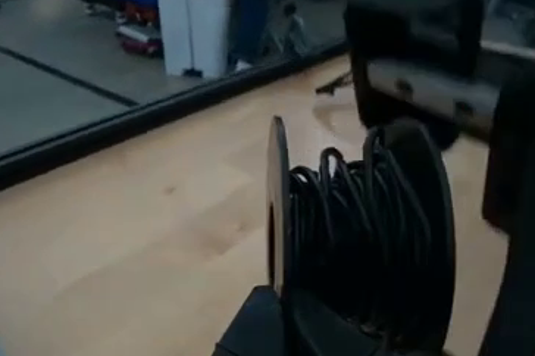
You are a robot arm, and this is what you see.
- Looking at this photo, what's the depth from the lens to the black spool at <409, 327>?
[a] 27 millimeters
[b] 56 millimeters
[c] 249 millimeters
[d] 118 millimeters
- d
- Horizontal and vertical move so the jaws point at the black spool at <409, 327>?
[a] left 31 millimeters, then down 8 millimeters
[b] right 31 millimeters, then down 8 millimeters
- b
